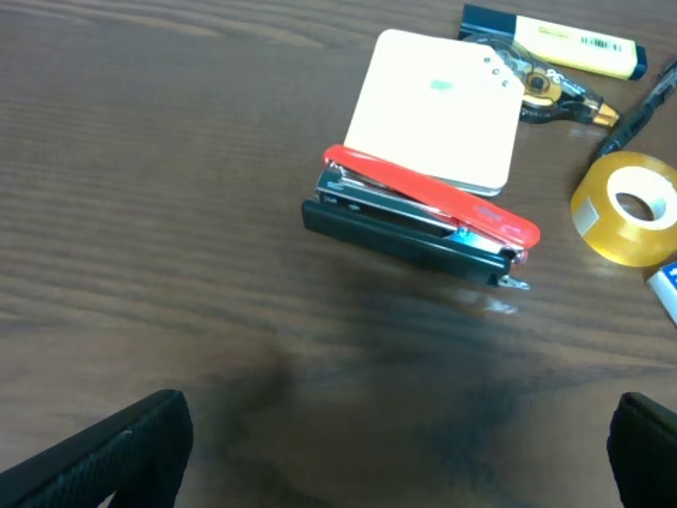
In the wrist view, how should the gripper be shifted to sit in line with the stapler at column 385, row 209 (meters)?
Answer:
0.005 m to the left; 0.003 m up
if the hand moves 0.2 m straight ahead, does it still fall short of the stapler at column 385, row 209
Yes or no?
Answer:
no
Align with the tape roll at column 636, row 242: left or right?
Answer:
right
